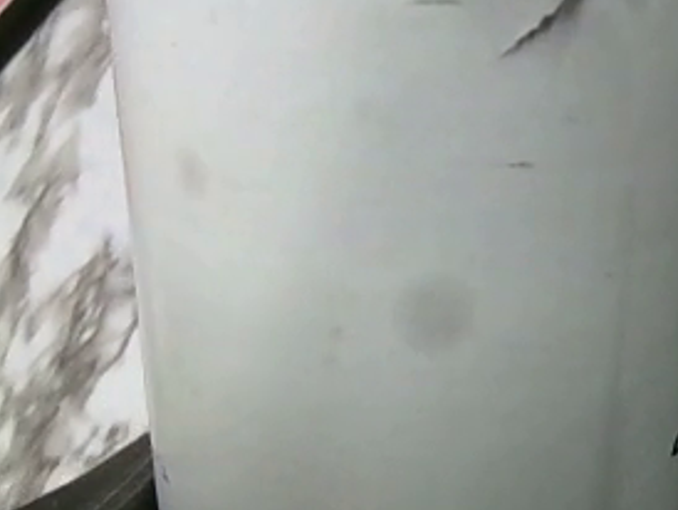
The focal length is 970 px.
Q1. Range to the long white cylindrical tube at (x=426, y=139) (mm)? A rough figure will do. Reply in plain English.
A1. Roughly 77 mm.

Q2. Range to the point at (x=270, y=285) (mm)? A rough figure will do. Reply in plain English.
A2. Roughly 85 mm.

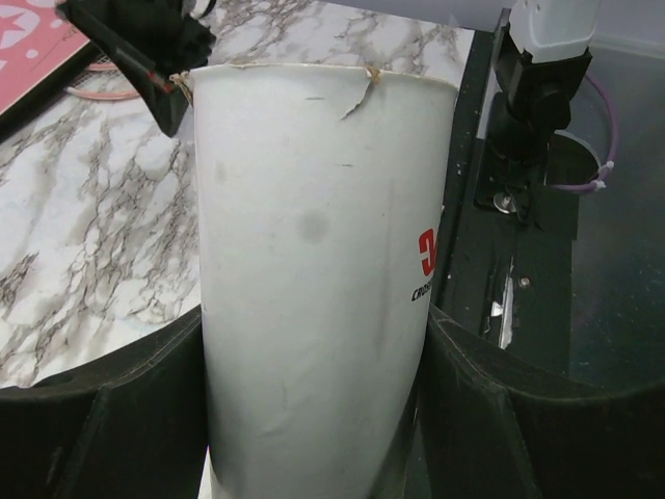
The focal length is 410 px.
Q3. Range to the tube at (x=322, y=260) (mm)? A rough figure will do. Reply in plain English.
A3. Roughly 81 mm.

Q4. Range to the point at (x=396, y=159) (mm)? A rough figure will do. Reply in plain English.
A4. Roughly 79 mm.

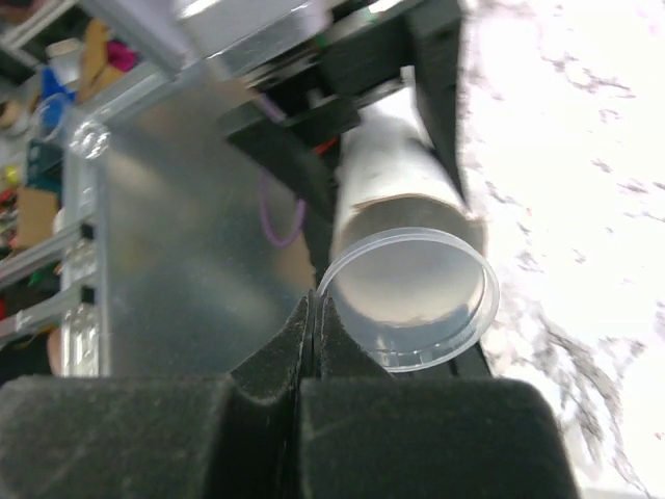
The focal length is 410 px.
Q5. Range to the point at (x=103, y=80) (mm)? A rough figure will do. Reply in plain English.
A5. Roughly 1520 mm.

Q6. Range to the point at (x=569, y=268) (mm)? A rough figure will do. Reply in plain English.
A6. Roughly 388 mm.

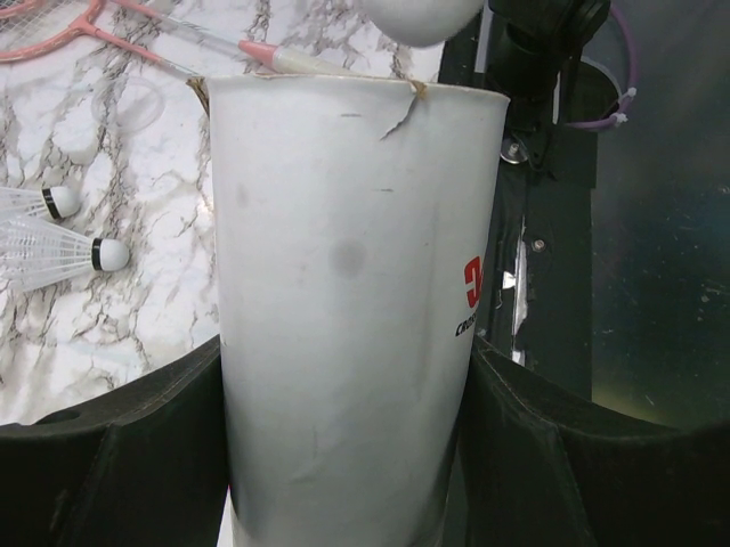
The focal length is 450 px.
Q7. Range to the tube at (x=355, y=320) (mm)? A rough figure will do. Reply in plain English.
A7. Roughly 79 mm.

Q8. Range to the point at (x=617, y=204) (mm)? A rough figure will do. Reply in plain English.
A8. Roughly 405 mm.

